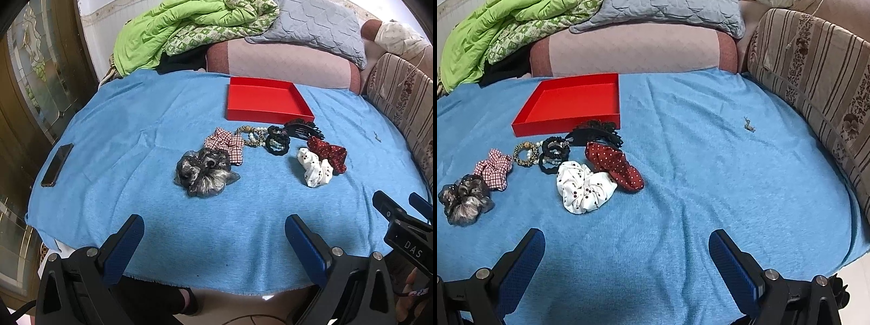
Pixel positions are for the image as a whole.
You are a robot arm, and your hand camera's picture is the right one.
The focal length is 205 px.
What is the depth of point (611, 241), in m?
0.240
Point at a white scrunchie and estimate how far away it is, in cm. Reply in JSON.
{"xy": [584, 190], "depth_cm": 24.9}
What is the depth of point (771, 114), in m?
0.450
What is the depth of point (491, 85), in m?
0.618
